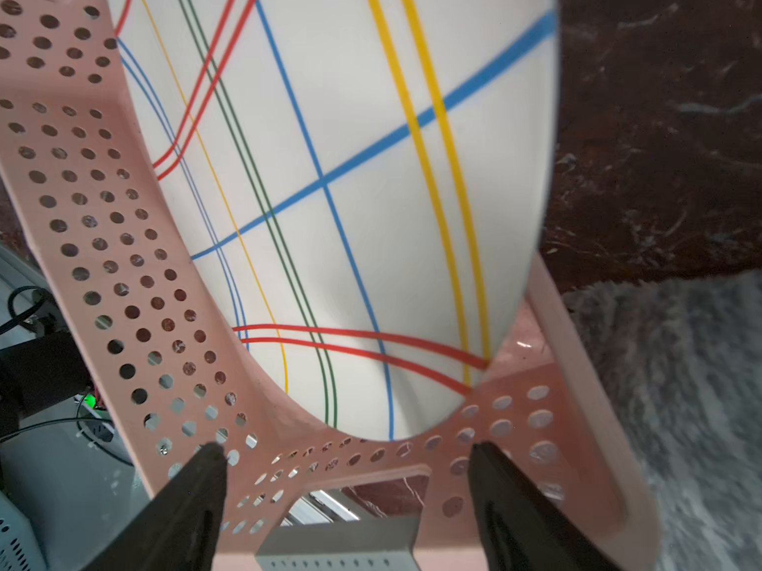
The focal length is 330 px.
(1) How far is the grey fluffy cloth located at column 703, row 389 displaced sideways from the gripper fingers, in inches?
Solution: right by 3.8 in
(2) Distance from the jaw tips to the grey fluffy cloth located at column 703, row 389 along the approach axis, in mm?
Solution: 6 mm
